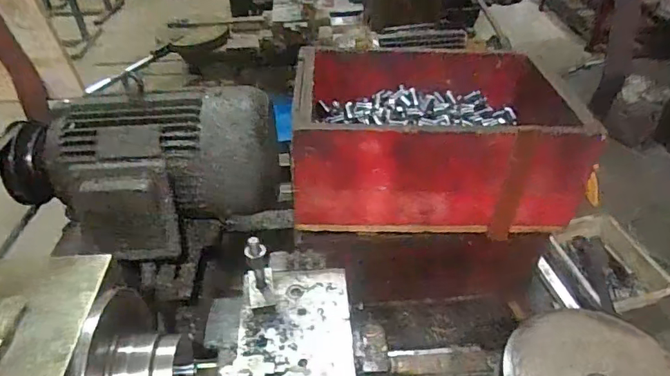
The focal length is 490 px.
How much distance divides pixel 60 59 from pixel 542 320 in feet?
2.834

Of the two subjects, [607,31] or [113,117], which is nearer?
[113,117]

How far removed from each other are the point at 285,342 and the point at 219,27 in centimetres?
109.7

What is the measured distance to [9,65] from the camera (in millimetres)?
836

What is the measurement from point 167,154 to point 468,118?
1.423 feet

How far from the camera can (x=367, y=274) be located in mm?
690

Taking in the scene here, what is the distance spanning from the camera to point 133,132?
2.187ft

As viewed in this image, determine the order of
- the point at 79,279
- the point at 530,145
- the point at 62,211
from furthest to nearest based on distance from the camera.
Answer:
the point at 62,211 > the point at 530,145 > the point at 79,279

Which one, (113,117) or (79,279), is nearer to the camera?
(79,279)

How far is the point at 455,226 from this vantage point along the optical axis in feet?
2.074

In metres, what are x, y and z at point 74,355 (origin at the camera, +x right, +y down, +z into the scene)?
(-0.198, 0.127, 0.372)

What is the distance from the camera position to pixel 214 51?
1362 millimetres

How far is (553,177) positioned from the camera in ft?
1.931

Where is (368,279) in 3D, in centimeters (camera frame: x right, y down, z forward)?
(4.7, 12.9, 69.4)

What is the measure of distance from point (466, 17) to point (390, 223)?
2.368 feet

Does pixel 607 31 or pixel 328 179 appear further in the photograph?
pixel 607 31

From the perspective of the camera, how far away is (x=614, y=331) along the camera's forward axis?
21.85 inches

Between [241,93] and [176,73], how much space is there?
2.363ft

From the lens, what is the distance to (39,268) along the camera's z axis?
0.444 metres

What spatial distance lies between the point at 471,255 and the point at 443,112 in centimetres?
21.1

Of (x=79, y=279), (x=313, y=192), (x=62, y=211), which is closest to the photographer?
(x=79, y=279)

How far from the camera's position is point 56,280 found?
43.4 cm

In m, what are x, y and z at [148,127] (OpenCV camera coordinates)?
(-0.255, -0.083, 0.671)
